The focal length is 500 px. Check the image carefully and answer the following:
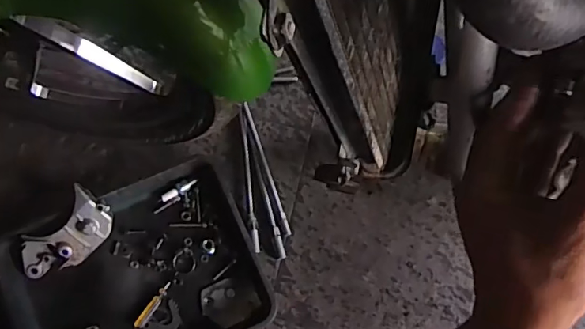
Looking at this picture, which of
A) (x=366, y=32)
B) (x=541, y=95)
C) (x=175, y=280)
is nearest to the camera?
(x=366, y=32)

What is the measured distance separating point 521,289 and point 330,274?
49.2 centimetres

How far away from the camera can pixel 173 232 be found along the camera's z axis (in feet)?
2.400

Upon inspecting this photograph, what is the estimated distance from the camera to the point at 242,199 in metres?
0.759

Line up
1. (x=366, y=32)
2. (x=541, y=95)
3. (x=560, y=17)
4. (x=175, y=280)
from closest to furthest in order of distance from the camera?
(x=560, y=17), (x=366, y=32), (x=541, y=95), (x=175, y=280)

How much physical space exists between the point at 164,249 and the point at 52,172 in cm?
22.7

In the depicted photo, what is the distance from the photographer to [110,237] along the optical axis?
0.716 m

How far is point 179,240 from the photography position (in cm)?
73.0

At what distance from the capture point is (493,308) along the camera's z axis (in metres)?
0.288

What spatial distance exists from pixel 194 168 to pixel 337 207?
0.756ft

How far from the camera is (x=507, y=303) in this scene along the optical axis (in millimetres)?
280

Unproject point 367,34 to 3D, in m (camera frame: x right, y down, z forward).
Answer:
(0.031, -0.055, 0.222)

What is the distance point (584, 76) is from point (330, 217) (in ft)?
1.711

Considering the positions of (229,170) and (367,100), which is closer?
(367,100)

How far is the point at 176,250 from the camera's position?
726 mm

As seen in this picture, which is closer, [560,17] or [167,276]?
[560,17]

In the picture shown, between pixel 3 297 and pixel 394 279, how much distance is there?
1.896 feet

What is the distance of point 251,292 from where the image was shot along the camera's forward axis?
74.0 cm

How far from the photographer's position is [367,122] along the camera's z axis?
0.247m

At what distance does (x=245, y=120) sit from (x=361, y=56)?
22.58 inches

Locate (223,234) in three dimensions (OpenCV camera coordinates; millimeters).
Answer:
(-106, 107, 736)

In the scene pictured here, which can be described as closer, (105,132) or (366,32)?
(366,32)

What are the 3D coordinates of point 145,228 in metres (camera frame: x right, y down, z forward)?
(-0.225, 0.097, 0.731)
